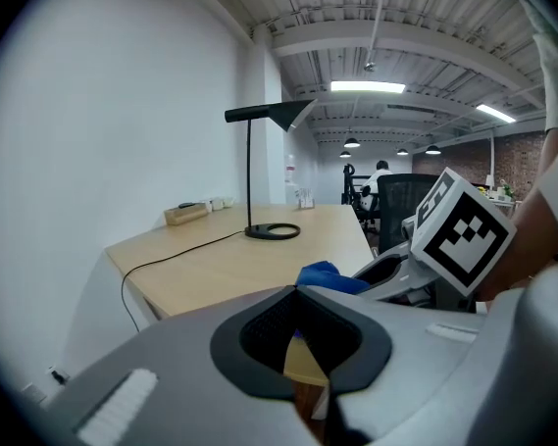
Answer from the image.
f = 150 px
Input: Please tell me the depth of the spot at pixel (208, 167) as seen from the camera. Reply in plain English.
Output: Looks like 3.5 feet.
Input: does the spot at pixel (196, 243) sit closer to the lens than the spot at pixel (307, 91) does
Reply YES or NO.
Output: YES.
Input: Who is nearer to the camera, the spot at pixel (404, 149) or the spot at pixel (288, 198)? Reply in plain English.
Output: That would be the spot at pixel (288, 198).
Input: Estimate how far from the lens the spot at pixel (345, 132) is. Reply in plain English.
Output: Approximately 13.6 feet.
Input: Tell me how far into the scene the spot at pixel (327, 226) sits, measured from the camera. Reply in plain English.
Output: The spot at pixel (327, 226) sits about 2.0 feet away.
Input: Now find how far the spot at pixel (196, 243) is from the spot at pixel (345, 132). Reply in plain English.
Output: About 17.6 feet.
